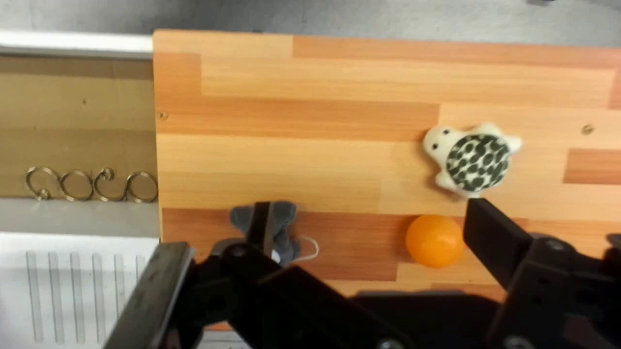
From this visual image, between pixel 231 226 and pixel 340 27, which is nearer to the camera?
pixel 231 226

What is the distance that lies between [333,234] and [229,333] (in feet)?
0.454

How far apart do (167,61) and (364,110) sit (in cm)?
16.1

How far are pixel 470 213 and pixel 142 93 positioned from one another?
1.116 ft

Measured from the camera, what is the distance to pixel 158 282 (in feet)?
0.321

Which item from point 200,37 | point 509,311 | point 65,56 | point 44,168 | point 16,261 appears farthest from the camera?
point 44,168

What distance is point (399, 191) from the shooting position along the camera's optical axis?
303 millimetres

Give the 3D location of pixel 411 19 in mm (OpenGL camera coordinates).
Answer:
(231, 357, -813)

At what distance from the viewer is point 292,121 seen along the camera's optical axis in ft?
0.951

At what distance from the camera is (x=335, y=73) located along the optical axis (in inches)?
11.15

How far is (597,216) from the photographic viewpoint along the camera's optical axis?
309 mm

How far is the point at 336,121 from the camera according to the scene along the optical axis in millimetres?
290

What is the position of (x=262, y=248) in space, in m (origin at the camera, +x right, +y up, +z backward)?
(-0.017, -0.025, -0.123)

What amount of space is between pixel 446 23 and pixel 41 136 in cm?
80.1

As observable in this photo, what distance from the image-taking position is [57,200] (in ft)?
1.309

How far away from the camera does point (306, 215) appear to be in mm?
307

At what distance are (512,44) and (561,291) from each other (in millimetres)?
252

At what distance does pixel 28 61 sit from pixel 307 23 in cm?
58.6

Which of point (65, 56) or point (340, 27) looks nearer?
point (65, 56)

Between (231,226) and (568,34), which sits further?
(568,34)

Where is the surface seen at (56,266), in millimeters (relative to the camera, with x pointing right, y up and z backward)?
(-218, -79, -306)

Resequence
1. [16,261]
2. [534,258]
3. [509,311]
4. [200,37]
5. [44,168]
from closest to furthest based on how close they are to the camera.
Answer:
[509,311], [534,258], [200,37], [16,261], [44,168]

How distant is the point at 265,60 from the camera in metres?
0.281
